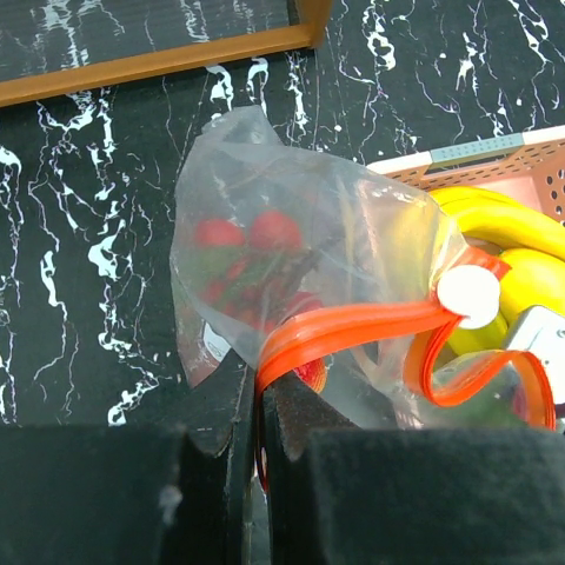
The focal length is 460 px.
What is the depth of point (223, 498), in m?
0.054
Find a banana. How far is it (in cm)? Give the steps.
Pixel: (502, 224)
Endpoints: (512, 246), (522, 206)
Size in pixels = √((522 - 512)² + (246 - 206)²) = 41 px
Actual size ≈ 3.5 cm
Distance from the camera = focal length · actual size / size in pixels = 460 · 3.5 / 41 = 39.3 cm
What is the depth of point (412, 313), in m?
0.123
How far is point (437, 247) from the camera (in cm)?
13.1
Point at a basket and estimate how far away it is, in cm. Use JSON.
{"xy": [553, 170], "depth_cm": 42.2}
